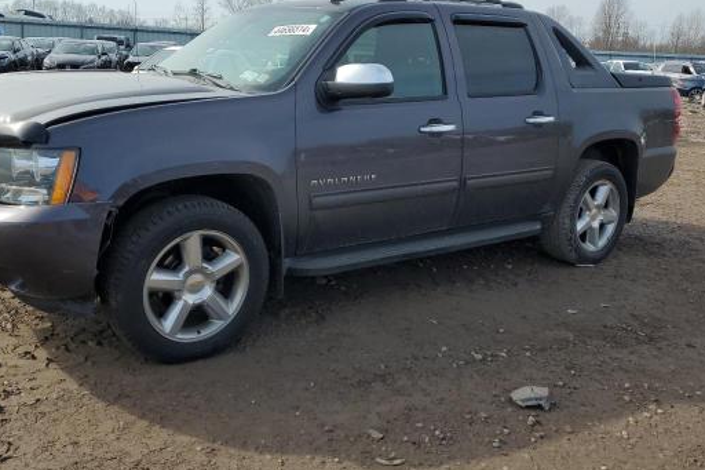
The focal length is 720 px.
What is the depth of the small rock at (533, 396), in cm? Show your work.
Edge pixels: (508, 395), (552, 400)
Physical size ≈ 20.2 cm
Apparent size = √((552 − 508)² + (400 − 395)²) = 44 px
Depth = focal length × physical size / apparent size = 720 × 20.2 / 44 = 330.5 cm
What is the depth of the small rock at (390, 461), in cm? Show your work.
Edge pixels: (375, 462), (405, 462)
Physical size ≈ 11.6 cm
Apparent size = 405 − 375 = 30 px
Depth = focal length × physical size / apparent size = 720 × 11.6 / 30 = 278.4 cm
